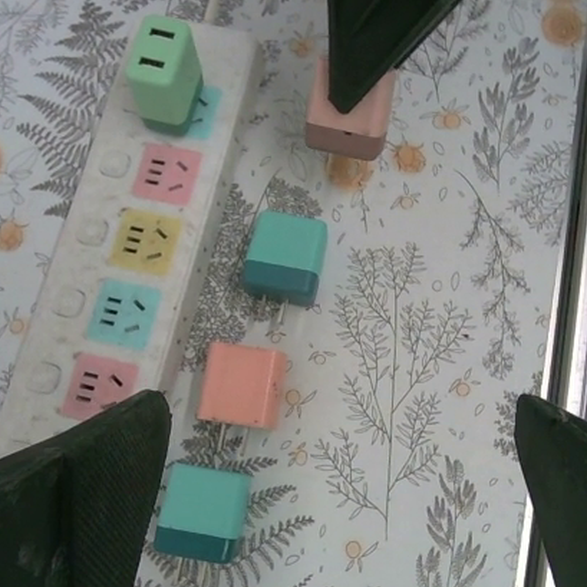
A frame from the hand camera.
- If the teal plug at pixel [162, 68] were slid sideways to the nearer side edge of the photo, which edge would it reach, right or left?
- left
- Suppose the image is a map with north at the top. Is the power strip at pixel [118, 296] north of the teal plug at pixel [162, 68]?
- no
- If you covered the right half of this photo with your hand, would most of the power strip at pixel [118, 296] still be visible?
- yes
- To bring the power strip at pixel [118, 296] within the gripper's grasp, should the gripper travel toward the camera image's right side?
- no
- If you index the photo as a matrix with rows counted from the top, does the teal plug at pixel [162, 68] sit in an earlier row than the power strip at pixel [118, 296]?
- yes
